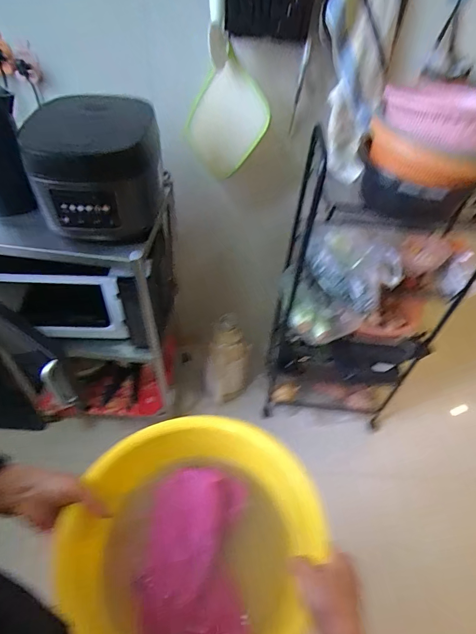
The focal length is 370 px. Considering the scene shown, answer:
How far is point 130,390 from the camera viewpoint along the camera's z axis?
1.34 m

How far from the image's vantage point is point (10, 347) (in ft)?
3.52

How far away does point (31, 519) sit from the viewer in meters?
0.43

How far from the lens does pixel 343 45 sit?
2.782 ft

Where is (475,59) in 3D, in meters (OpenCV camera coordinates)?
(0.527, -0.571, 0.850)

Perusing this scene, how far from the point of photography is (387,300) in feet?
3.64

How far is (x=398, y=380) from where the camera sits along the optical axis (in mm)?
1271

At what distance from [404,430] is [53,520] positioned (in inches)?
79.29

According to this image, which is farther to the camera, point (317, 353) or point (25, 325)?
point (317, 353)

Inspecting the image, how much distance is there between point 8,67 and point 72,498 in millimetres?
973

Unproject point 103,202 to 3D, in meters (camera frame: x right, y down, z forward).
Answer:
(-0.254, -0.216, 0.706)

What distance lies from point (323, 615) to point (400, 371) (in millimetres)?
1012

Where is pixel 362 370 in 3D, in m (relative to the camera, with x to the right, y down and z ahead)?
(0.414, 0.179, 1.247)

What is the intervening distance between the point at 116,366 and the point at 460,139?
1.16 m

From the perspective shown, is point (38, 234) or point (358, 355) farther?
point (358, 355)

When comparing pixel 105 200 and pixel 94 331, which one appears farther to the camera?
pixel 94 331

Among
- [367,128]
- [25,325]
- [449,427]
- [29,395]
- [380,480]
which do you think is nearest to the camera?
[367,128]

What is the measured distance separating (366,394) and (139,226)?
1.01 meters

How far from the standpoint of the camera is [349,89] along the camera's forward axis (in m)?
0.87

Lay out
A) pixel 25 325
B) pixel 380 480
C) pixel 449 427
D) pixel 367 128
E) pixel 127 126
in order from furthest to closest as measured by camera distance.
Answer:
pixel 449 427
pixel 380 480
pixel 25 325
pixel 367 128
pixel 127 126

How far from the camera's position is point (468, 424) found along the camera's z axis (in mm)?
1934

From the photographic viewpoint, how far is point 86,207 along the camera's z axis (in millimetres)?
706

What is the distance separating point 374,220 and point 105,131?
71.2cm
